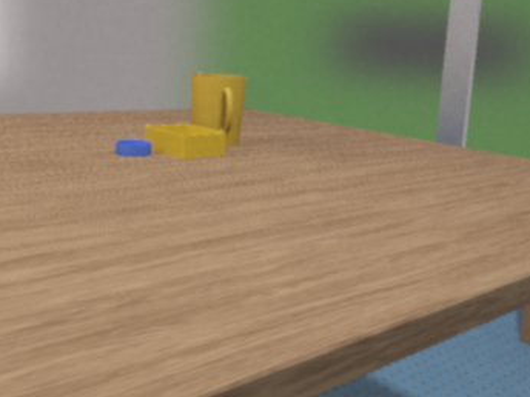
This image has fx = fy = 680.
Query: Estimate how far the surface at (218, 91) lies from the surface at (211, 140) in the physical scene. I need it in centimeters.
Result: 11.0 cm
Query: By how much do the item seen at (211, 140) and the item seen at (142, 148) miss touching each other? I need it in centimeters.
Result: 1.7 cm
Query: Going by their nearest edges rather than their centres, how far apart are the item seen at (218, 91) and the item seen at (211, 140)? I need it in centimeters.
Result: 1.4 cm
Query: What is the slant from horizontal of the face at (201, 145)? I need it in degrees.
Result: 90 deg
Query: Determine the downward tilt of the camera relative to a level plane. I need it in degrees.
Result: 13 deg
